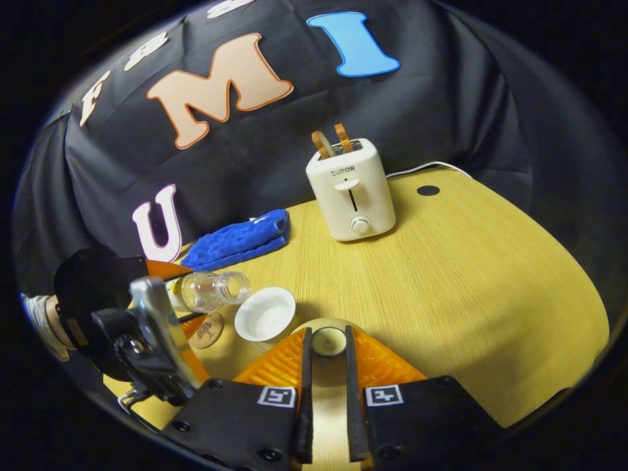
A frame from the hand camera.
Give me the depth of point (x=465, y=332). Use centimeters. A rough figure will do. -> I'd say 16 cm.
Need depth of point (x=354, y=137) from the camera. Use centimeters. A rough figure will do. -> Close to 50 cm.
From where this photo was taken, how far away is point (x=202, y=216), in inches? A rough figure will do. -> Its depth is about 27 in.
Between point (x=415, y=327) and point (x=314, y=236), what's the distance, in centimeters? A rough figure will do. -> Close to 31 cm.
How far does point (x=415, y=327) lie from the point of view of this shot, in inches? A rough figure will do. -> It's about 8 in away.
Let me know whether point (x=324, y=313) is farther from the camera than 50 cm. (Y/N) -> N
